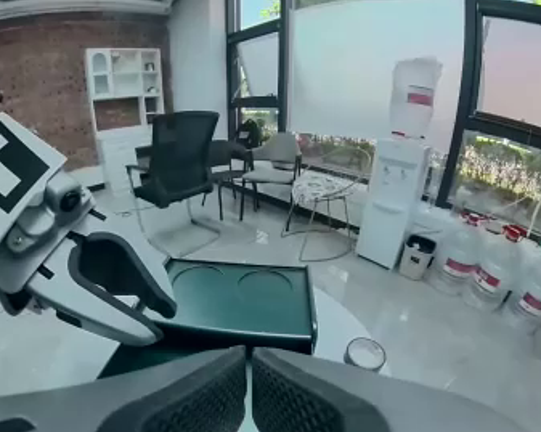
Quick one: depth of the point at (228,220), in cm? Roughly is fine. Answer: 246 cm
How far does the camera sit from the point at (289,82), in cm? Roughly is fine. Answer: 267 cm
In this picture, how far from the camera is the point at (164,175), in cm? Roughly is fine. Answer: 165 cm
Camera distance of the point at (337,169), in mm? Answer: 2670 mm
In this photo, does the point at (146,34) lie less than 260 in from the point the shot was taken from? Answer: yes
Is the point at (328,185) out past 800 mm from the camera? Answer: yes
